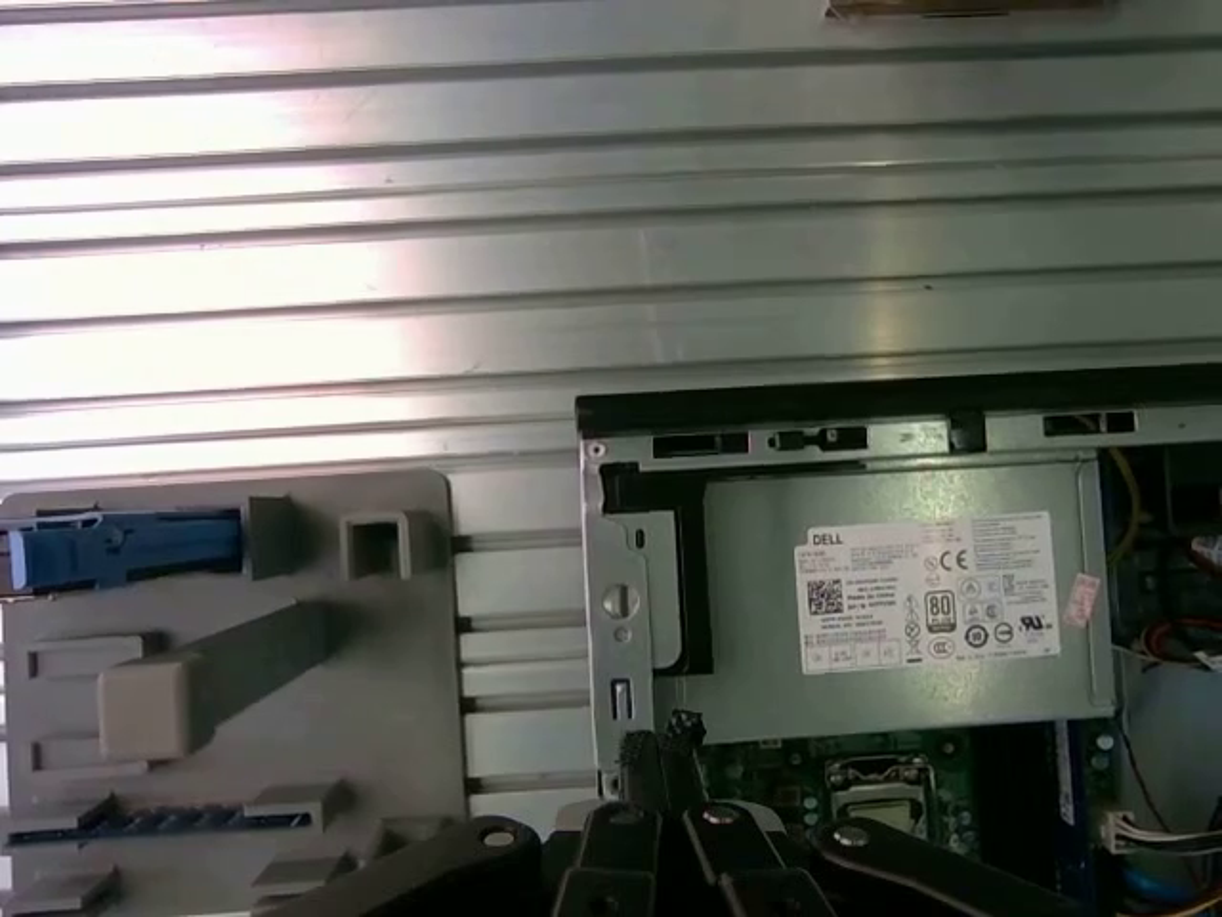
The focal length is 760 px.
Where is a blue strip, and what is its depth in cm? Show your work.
Pixel: (115, 551)
Opposite edges: (123, 513), (129, 581)
Apparent size = sqrt((129 - 123)^2 + (581 - 513)^2) = 68 px
True size ≈ 2.3 cm
Distance = focal length * true size / apparent size = 760 * 2.3 / 68 = 25.7 cm
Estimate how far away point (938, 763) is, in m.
0.357
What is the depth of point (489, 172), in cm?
37.8
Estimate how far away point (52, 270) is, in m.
0.372
